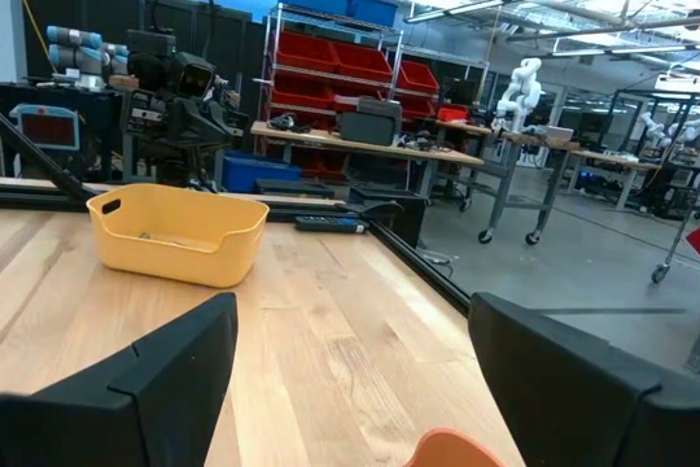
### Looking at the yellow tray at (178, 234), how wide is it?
0.193 meters

